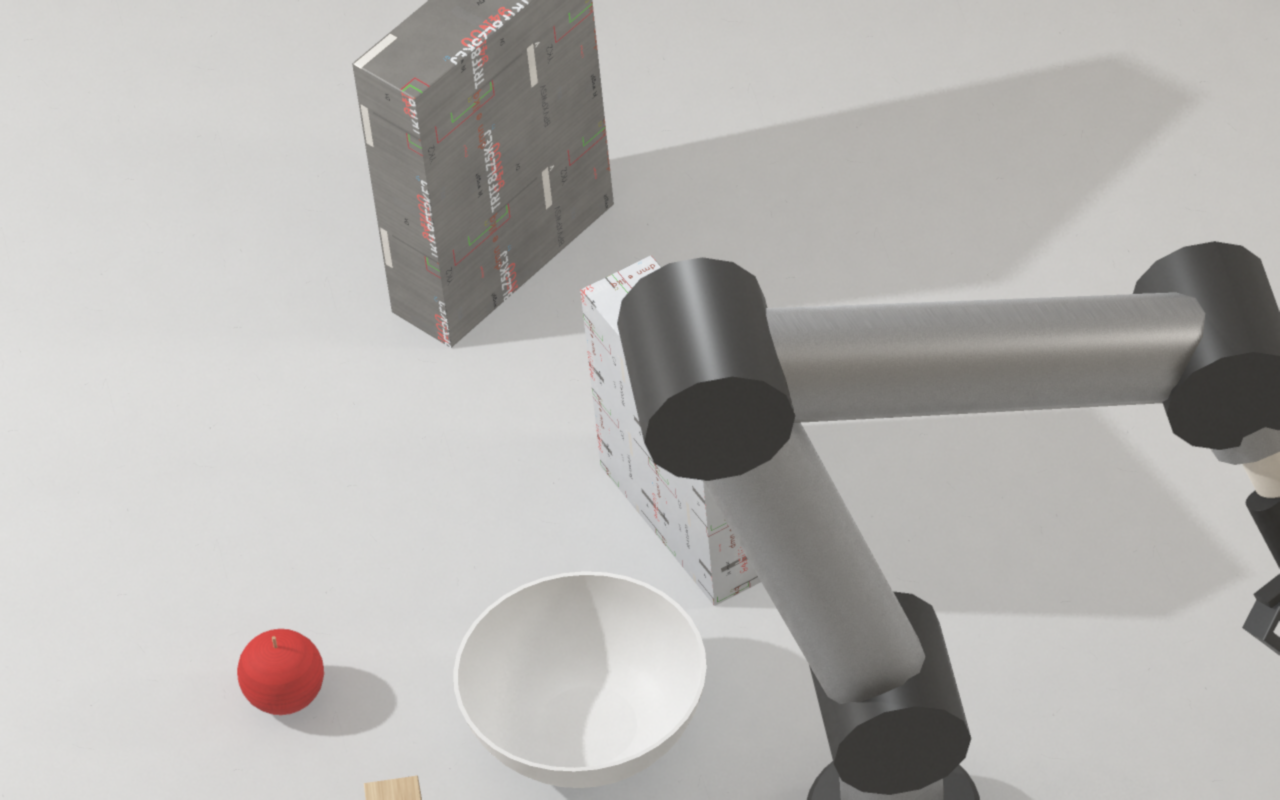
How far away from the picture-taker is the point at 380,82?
332.4 centimetres

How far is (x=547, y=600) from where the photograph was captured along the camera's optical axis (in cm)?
327.0

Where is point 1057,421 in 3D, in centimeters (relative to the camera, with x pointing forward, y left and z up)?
(341.3, -30.2, -1.6)

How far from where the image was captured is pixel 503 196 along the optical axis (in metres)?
3.458

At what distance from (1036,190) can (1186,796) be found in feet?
1.896

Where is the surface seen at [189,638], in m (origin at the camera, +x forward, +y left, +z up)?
(3.334, 0.318, -0.169)

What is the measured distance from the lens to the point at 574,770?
3.149 m

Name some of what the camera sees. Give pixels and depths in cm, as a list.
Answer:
- box [481,151]: 340.6 cm

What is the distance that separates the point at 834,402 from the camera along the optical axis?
2.814 meters

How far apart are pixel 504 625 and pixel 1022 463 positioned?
1.330 feet

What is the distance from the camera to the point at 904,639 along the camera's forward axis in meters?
2.993

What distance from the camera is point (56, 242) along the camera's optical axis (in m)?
3.602

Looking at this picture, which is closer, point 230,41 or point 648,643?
point 648,643

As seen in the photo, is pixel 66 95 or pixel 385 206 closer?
pixel 385 206

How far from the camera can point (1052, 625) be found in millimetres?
3288

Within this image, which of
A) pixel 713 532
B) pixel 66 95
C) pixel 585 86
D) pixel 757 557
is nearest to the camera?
pixel 757 557

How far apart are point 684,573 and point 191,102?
0.630m

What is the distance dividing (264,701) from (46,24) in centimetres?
75.3
